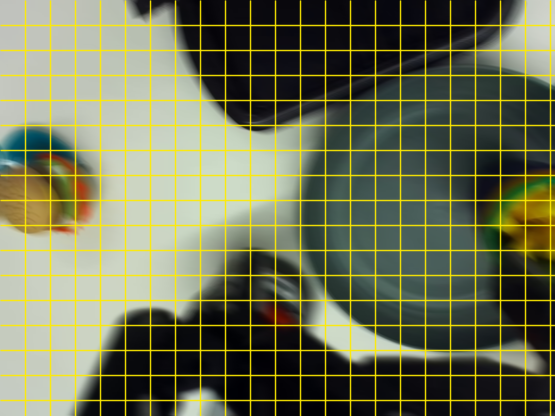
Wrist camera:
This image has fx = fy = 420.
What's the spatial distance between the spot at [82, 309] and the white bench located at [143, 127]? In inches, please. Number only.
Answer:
9.5
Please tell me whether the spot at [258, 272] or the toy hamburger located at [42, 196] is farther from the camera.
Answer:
toy hamburger located at [42, 196]
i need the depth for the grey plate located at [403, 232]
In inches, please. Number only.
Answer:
15.2
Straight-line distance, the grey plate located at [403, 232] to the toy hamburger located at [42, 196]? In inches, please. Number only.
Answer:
12.9
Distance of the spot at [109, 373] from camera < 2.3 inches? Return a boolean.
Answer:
false
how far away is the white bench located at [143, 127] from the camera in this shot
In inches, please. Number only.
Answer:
16.3
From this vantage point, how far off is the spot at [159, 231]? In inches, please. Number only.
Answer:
17.7
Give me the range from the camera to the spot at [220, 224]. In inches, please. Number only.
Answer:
16.9
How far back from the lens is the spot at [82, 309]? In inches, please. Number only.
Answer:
20.2
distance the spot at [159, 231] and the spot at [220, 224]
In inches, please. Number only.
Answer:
2.7
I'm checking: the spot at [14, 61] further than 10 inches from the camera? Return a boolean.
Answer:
true
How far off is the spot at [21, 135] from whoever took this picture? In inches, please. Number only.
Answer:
17.2
